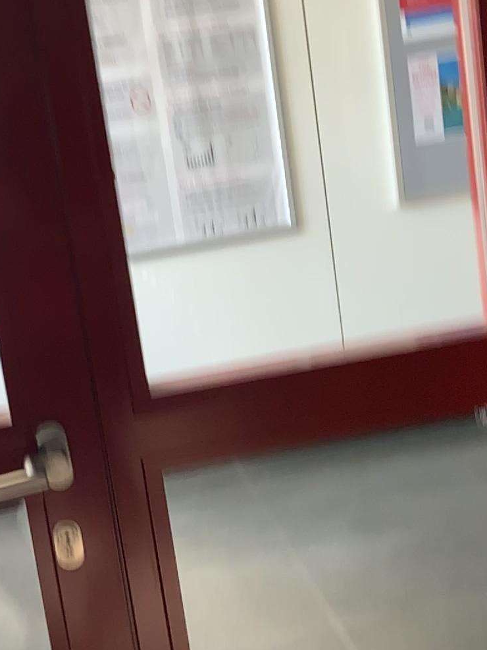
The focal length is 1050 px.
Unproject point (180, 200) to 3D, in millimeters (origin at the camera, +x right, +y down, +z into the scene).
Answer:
(-228, -452, 3795)

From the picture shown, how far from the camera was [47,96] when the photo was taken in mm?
1040

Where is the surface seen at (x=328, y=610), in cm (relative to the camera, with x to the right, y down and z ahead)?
(23, 77, 289)

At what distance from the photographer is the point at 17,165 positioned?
1.05 meters

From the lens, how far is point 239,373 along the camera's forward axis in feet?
3.81

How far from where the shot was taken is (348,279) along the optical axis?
3.97 metres

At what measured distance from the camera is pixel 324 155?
152 inches

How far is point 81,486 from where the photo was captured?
1.13 meters

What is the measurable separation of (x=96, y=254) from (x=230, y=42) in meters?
2.80

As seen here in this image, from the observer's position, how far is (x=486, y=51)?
1.14m

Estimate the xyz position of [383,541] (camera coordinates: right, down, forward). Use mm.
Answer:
(422, 657, 3273)

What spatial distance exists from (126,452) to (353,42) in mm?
2971

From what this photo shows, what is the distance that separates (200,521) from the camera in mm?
3576

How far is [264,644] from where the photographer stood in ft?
9.01
